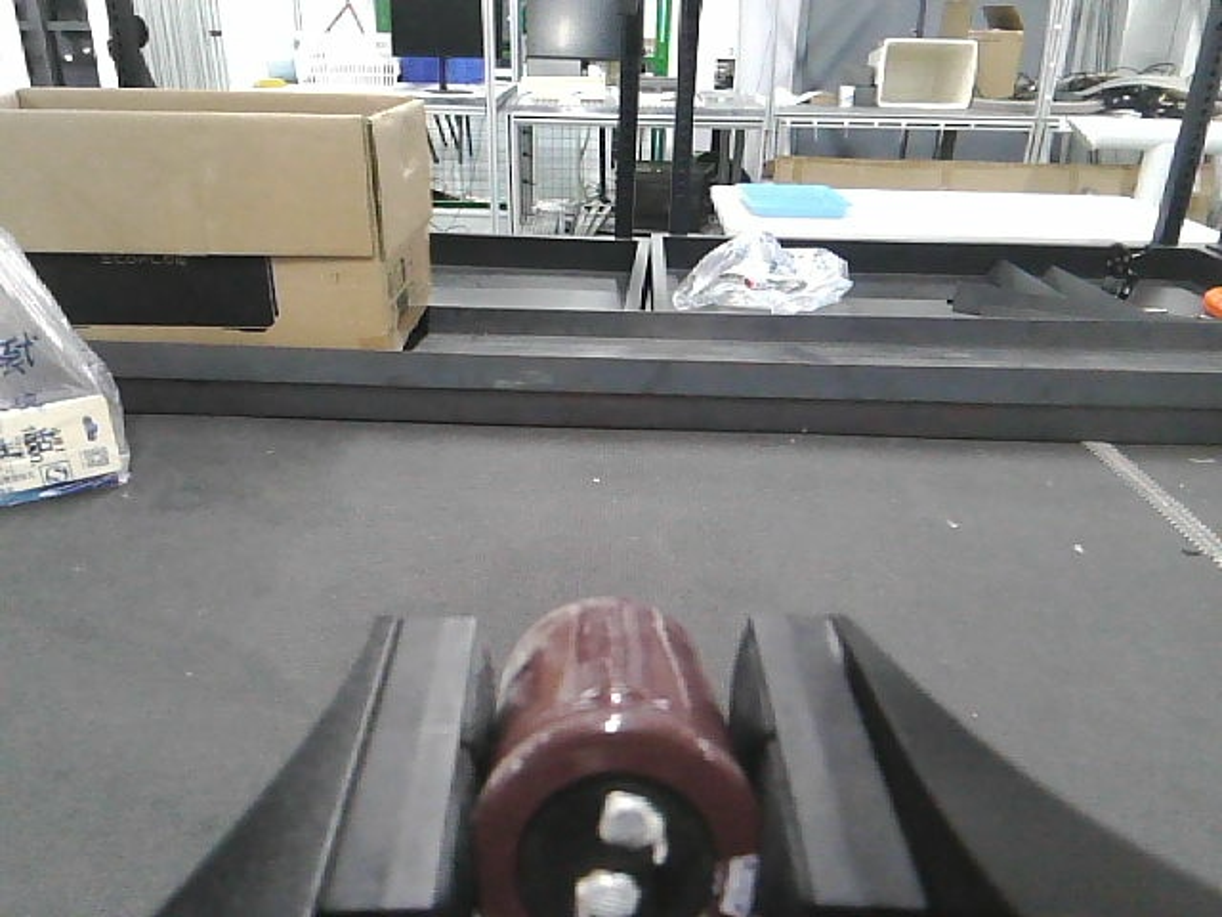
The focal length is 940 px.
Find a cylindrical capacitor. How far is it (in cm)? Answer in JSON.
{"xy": [617, 803], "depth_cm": 8.8}
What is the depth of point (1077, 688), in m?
0.59
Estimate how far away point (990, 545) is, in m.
0.74
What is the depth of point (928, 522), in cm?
76.9
